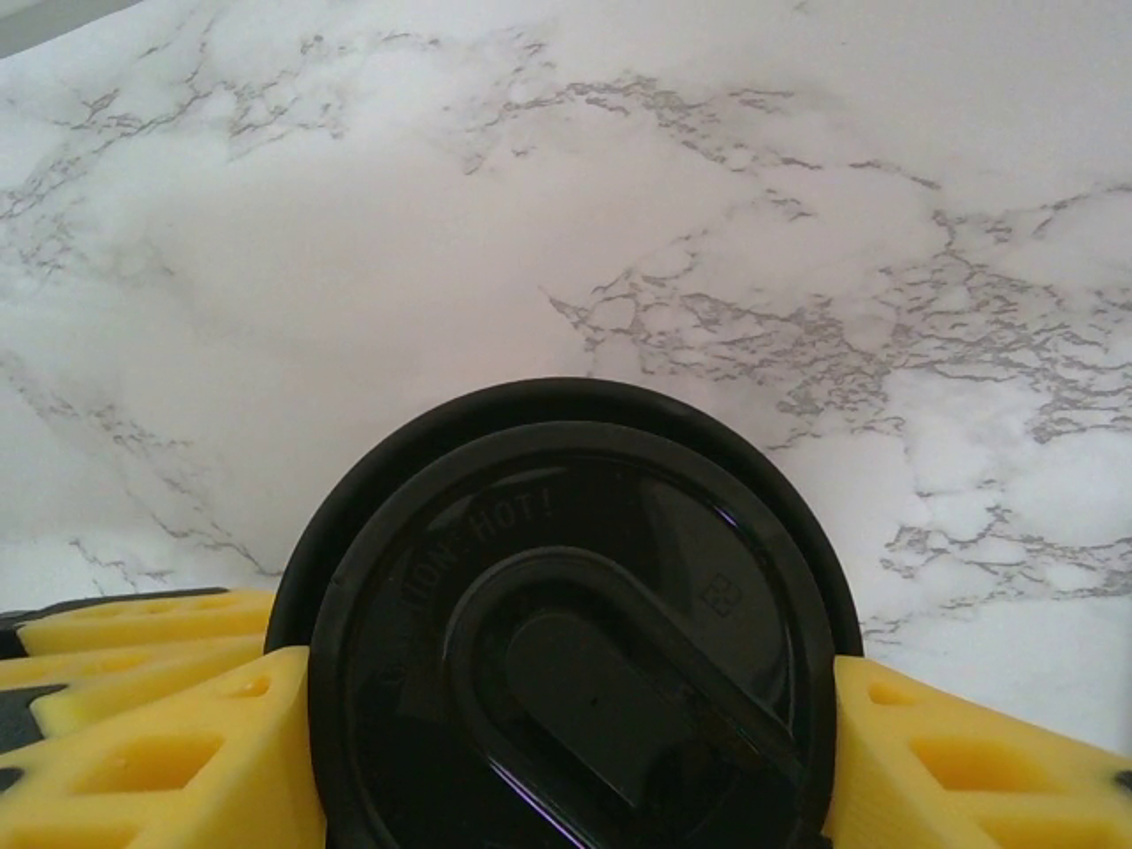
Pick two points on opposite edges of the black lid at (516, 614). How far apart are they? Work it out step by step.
Actual size ≈ 8.1 cm
Edge pixels: (273, 614), (855, 614)
Apparent size = 855 − 273 = 582 px
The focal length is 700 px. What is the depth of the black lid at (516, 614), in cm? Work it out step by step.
Distance = focal length × actual size / apparent size = 700 × 8.1 / 582 = 9.7 cm
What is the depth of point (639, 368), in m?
0.178
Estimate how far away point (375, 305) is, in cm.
20.5
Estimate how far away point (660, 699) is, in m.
0.087
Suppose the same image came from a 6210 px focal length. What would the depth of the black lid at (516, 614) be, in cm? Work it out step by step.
Distance = focal length × actual size / apparent size = 6210 × 8.1 / 582 = 86.4 cm
